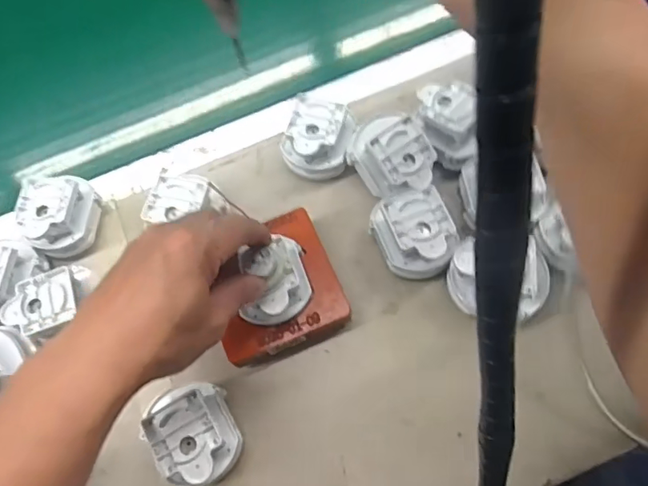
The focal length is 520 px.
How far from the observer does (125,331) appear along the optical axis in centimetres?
26.5

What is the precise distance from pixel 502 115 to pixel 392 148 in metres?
0.296

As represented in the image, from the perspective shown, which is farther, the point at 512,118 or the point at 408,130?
the point at 408,130

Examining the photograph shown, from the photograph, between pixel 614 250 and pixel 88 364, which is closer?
pixel 614 250

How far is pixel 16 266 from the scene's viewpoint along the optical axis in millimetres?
411

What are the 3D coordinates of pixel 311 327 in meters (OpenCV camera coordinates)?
(-0.010, 0.063, 0.390)

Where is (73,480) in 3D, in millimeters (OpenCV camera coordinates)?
(-121, 115, 247)

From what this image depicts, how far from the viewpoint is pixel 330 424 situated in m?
0.381

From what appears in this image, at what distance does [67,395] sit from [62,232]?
8.54 inches

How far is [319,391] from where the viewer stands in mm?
393

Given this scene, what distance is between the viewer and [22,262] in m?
0.416

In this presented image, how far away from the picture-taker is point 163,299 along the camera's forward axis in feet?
0.901

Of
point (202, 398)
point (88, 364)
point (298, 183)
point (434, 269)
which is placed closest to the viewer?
point (88, 364)

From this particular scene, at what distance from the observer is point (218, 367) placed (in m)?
0.413

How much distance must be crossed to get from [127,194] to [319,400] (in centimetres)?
25.6

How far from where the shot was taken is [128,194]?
0.476m

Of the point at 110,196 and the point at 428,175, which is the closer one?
the point at 428,175

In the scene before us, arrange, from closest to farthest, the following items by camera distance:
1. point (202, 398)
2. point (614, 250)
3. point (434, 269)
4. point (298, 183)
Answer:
1. point (614, 250)
2. point (202, 398)
3. point (434, 269)
4. point (298, 183)

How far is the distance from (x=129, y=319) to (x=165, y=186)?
176 millimetres

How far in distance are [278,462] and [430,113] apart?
29.6cm

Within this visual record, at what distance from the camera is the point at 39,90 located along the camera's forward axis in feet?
2.854

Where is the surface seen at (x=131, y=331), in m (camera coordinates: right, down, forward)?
(-0.100, 0.046, 0.266)

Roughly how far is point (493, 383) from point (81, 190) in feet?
1.201
